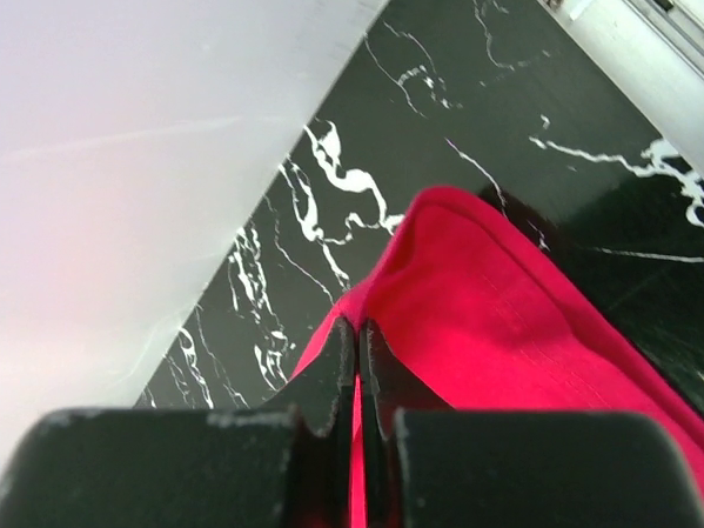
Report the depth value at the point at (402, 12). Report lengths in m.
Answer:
0.213 metres
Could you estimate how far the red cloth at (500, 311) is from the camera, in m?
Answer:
0.191 metres
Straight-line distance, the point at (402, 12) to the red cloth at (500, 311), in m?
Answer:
0.143 metres
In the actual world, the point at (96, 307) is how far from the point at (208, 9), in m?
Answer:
0.231 metres
